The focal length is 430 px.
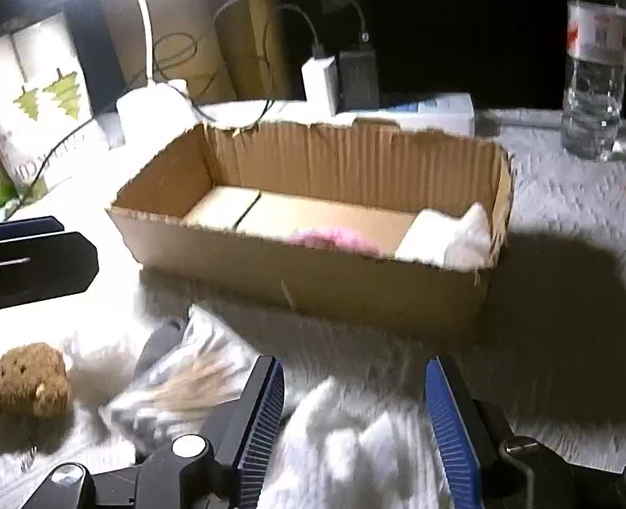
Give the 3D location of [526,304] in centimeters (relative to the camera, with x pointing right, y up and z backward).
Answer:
(13.1, -3.1, -23.8)

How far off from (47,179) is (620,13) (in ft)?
2.091

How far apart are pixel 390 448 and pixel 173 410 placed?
0.313 ft

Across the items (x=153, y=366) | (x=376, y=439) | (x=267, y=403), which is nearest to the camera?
(x=267, y=403)

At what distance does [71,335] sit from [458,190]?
0.281 metres

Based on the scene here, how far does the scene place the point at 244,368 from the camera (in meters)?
0.193

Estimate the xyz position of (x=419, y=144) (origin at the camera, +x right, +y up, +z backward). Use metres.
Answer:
(0.074, 0.077, -0.285)

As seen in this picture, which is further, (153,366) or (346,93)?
(346,93)

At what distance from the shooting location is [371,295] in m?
0.219

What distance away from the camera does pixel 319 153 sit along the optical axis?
32.7 centimetres

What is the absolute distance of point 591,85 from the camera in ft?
1.010

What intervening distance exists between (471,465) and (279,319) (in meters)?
0.199

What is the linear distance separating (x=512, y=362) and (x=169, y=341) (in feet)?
0.635

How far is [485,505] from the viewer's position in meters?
0.063

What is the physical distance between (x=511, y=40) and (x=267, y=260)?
60.3 cm

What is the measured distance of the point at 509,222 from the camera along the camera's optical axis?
299 millimetres

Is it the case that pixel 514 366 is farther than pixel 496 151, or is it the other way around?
pixel 496 151

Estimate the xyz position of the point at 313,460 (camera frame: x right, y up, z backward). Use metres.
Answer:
(-0.001, -0.076, -0.145)

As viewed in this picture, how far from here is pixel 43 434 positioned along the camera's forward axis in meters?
0.214

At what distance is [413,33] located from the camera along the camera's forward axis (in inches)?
23.54

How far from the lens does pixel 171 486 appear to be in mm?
65

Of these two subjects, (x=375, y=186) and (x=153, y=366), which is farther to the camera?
(x=375, y=186)

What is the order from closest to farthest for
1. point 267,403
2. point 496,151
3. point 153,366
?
point 267,403 < point 153,366 < point 496,151
